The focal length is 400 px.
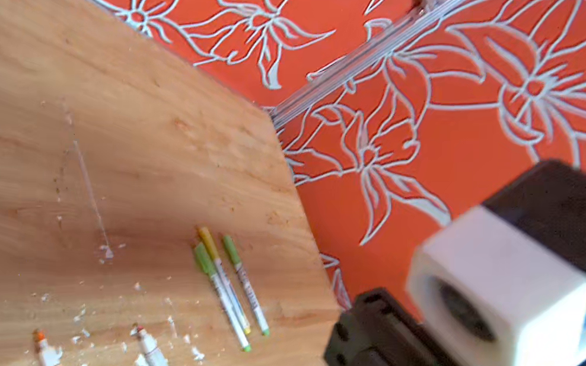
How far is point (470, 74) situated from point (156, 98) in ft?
2.02

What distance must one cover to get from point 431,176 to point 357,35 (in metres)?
0.32

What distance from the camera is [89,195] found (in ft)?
1.26

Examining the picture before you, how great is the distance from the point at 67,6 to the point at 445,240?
0.56 metres

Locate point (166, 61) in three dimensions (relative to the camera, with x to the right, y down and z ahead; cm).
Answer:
(-21.4, -18.9, 65.5)

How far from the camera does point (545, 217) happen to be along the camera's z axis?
0.359ft

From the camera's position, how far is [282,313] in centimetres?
61.1

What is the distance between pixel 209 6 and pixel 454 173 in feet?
1.79

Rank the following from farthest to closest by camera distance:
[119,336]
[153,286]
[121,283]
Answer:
[153,286]
[121,283]
[119,336]

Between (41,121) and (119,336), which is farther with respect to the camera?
(41,121)

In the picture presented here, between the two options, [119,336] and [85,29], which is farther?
[85,29]

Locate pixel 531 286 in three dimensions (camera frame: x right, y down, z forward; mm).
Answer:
(51, 22, 99)

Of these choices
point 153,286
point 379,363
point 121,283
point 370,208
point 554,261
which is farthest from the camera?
point 370,208

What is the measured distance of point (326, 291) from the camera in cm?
79.7

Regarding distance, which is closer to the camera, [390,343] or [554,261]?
[554,261]

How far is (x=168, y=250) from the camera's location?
0.45 meters

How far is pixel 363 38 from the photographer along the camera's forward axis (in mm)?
942

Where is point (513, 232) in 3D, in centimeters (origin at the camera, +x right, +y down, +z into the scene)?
(5.1, 1.2, 10.8)

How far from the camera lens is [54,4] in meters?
0.47

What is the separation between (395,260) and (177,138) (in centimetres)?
52.4

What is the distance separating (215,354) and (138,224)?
0.546 feet

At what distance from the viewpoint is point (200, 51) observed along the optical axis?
758 mm

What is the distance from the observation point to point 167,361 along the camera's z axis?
37.5 cm
